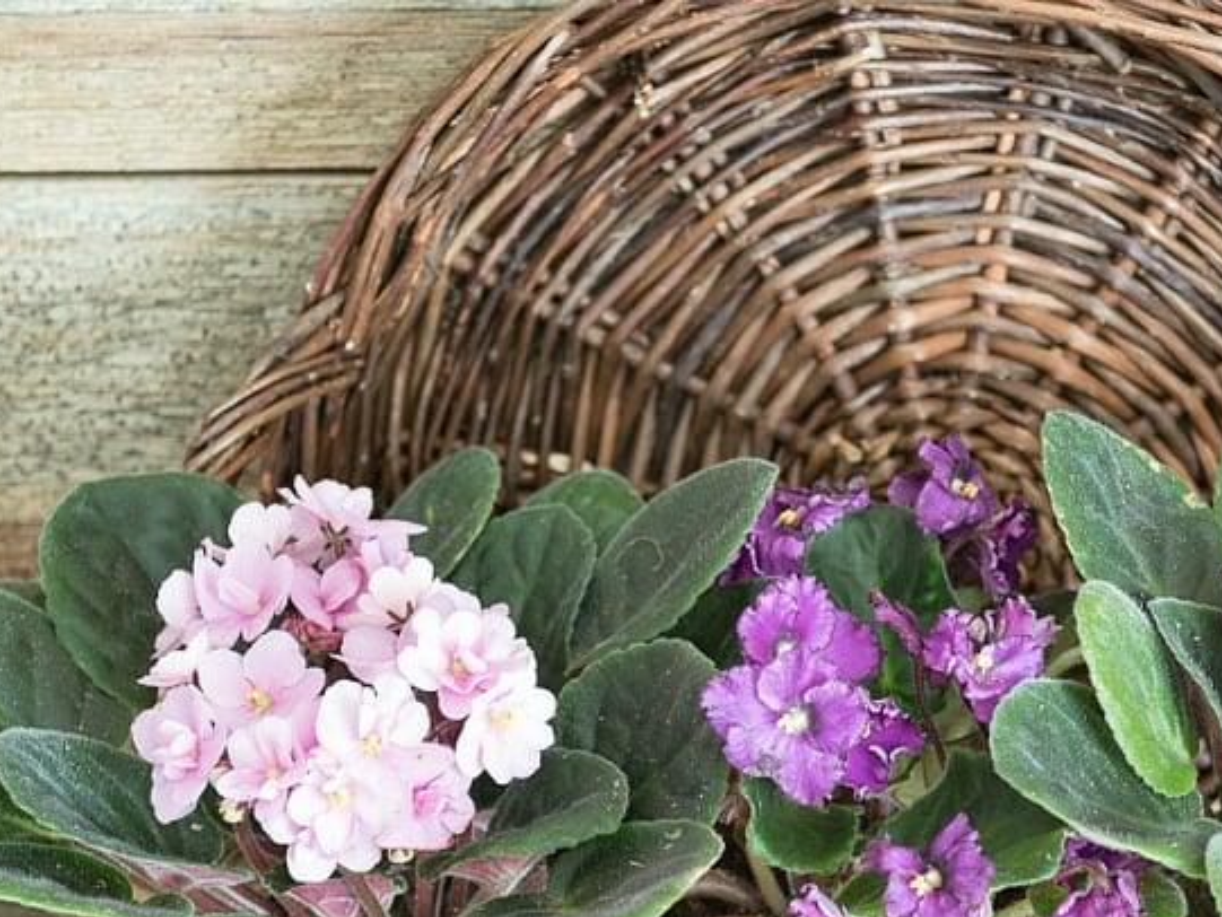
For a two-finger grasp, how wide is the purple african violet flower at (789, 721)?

3.7 centimeters

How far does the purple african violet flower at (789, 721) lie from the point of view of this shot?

62.5 centimeters

